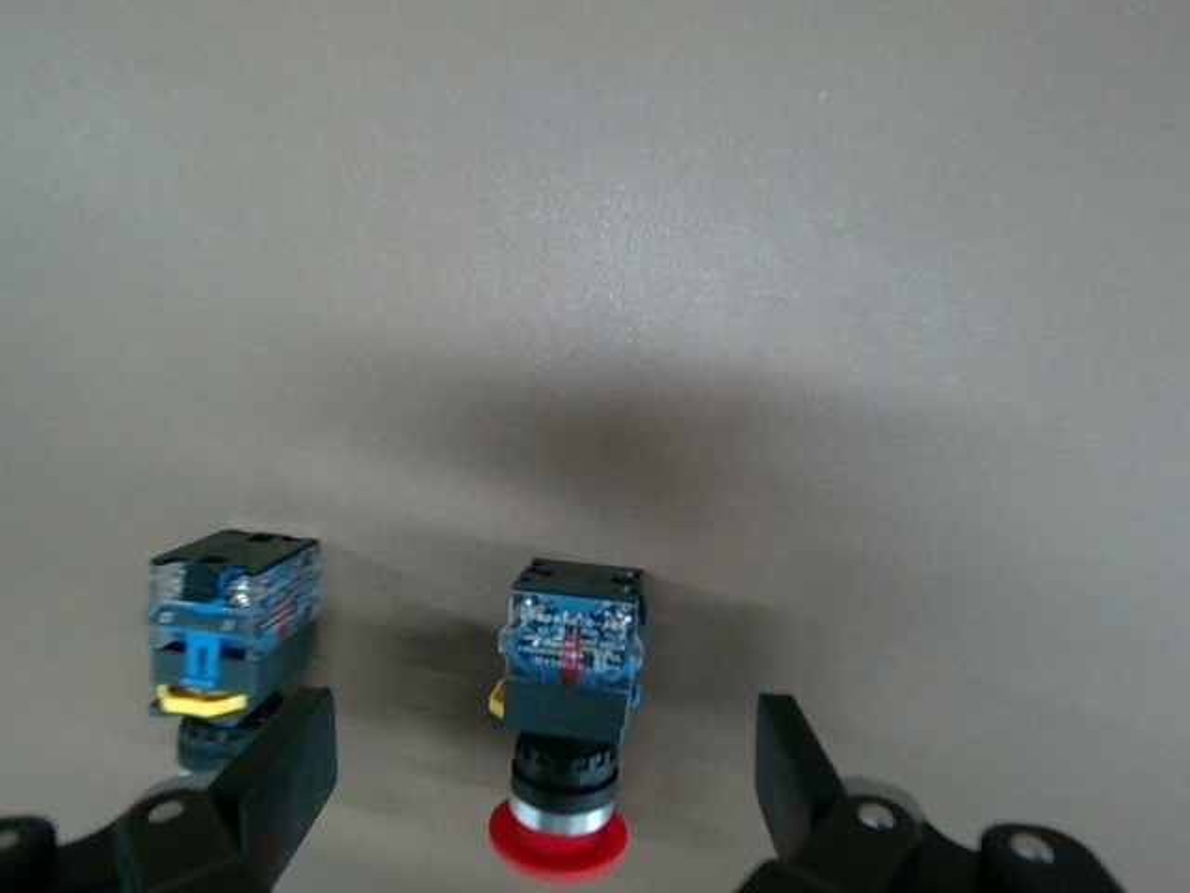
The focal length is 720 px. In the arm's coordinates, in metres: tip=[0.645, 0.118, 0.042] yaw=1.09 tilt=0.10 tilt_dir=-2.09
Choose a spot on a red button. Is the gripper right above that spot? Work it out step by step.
Red button: pixel (571, 717)
Spot straight below the gripper: (564, 674)
Offset right in the picture ≈ 0.001 m
Offset up in the picture ≈ -0.011 m
Picture right, in the arm's axes = (cos(yaw), sin(yaw)) = (cos(1.09), sin(1.09)) = (0.462, 0.887)
Picture up, in the arm's axes = (-sin(yaw), cos(yaw)) = (-0.887, 0.462)
Move = offset right × picture right + offset up × picture up = 0.001 × (0.462, 0.887) + (-0.011) × (-0.887, 0.462) = (0.010, -0.004) m
New position = tip + move = (0.645, 0.118) + (0.010, -0.004) = (0.655, 0.114) m
Length of the move = √(0.010² + (-0.004)²) = 0.011 m
Lined up (within 0.02 m)? 0.011 < 0.02, so yes
